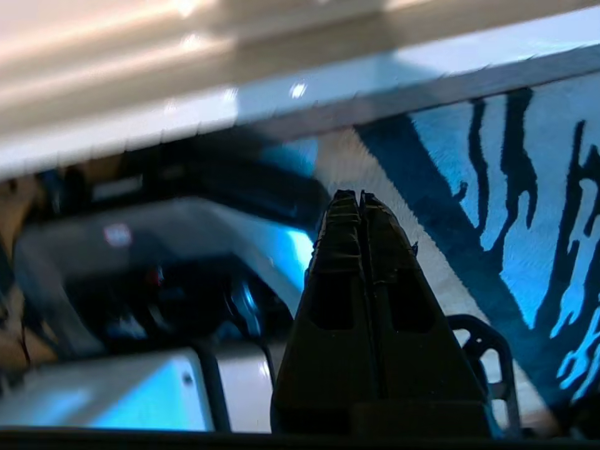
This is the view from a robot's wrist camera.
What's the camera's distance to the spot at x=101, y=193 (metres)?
0.522 m or so.
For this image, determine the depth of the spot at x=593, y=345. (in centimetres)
About 106.5 cm.
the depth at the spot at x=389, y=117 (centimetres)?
Close to 65.3 cm.
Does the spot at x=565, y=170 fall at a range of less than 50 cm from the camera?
No
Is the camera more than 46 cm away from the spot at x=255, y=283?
Yes
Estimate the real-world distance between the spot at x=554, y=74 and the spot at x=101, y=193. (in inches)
Looks like 26.6 in.
